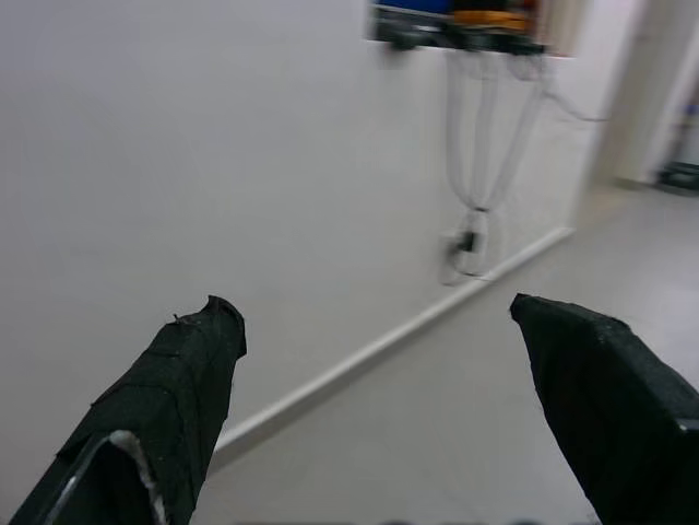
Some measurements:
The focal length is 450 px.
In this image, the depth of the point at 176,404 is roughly 3 inches.
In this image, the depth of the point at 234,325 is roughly 4 inches.
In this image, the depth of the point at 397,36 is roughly 32 inches.
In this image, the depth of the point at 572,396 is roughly 3 inches.
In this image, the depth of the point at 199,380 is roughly 3 inches.
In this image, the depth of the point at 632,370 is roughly 3 inches.
